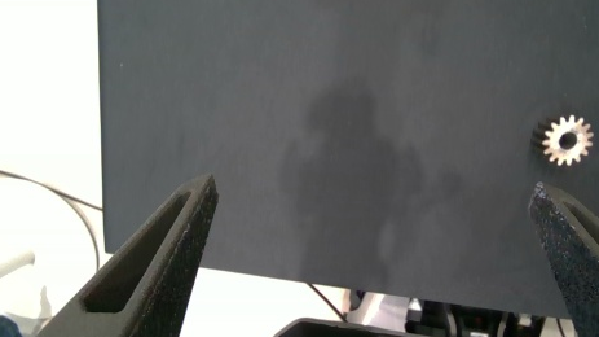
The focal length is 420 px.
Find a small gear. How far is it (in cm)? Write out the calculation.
Position in the image: (562, 136)
Edge pixels: (536, 146), (591, 136)
Size in pixels = √((591 - 536)² + (146 - 136)²) = 56 px
True size ≈ 4.5 cm
Distance = focal length × true size / size in pixels = 420 × 4.5 / 56 = 33.8 cm
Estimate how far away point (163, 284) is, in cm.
8.6
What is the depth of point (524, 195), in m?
0.390
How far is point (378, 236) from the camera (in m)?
0.407
